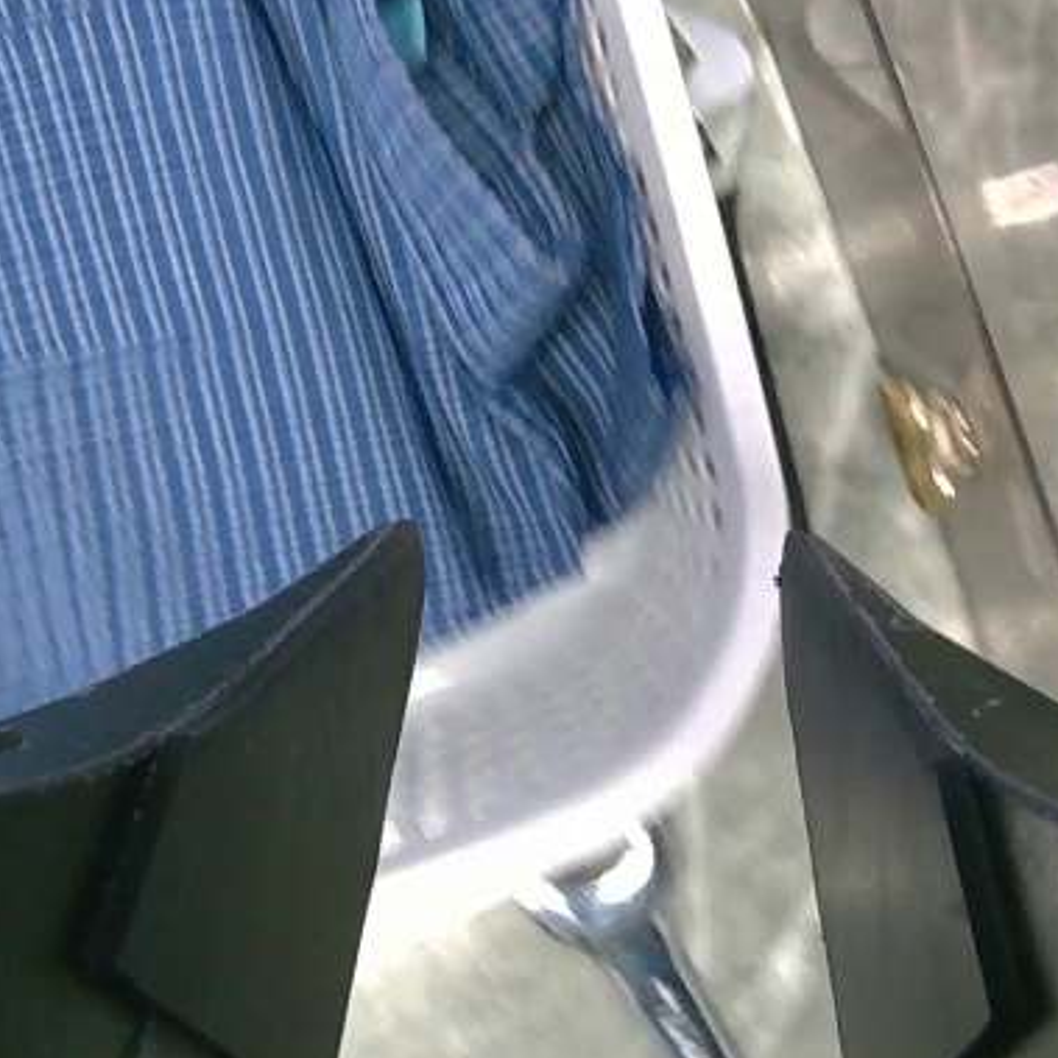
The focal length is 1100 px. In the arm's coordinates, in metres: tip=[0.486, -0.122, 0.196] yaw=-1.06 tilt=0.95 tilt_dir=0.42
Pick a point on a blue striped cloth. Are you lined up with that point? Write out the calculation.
Blue striped cloth: at (118, 224)
Where the gripper would land if it went straight down: (555, 527)
Error right in the picture ≈ -0.108 m
Error up in the picture ≈ 0.072 m
Picture right, in the arm's axes = (cos(yaw), sin(yaw)) = (cos(-1.06), sin(-1.06)) = (0.489, -0.872)
Picture up, in the arm's axes = (-sin(yaw), cos(yaw)) = (0.872, 0.489)
Move = error right * picture right + error up * picture up = -0.108 * (0.489, -0.872) + 0.072 * (0.872, 0.489) = (0.010, 0.129) m
Goal = tip + move = (0.486, -0.122) + (0.010, 0.129) = (0.496, 0.007) m
Length of the move = sqrt(0.010^2 + 0.129^2) = 0.129 m
Lined up (within 0.02 m)? 0.129 >= 0.02, so no
